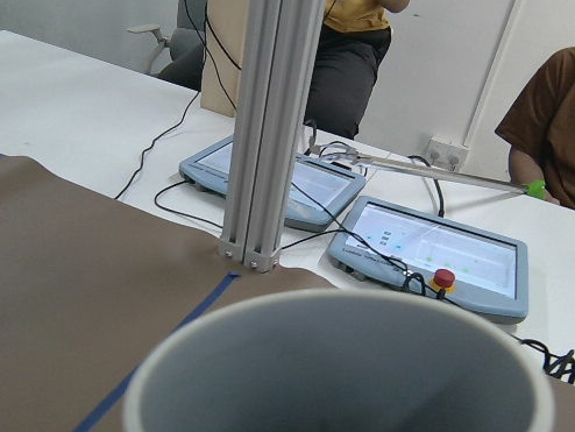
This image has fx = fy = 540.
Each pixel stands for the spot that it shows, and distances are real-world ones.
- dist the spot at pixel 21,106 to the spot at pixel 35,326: 814 mm
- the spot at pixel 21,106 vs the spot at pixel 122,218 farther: The spot at pixel 21,106
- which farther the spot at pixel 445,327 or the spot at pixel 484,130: The spot at pixel 484,130
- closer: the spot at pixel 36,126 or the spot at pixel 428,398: The spot at pixel 428,398
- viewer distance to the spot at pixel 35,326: 495 mm
